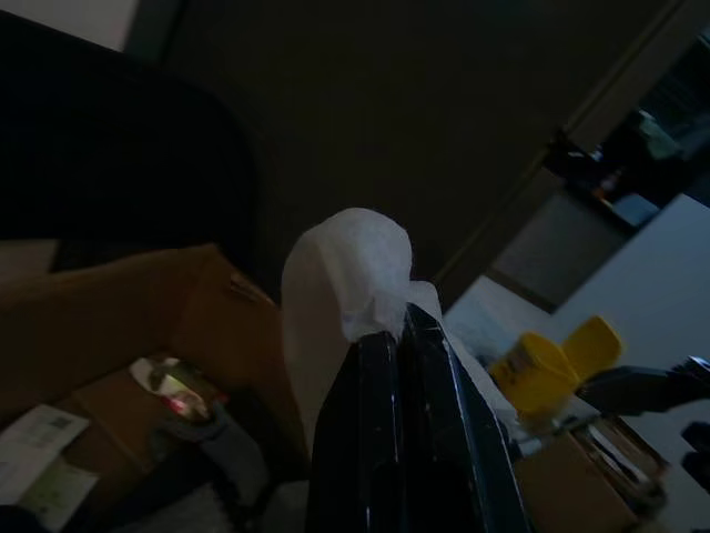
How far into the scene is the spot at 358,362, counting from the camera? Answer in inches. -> ~3 inches.
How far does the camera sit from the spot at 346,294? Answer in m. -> ~0.10 metres.
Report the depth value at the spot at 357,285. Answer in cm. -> ~10 centimetres.
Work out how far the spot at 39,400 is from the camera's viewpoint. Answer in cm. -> ~38 centimetres.
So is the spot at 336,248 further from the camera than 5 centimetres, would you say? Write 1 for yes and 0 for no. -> 1
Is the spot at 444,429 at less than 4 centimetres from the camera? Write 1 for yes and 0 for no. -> 0
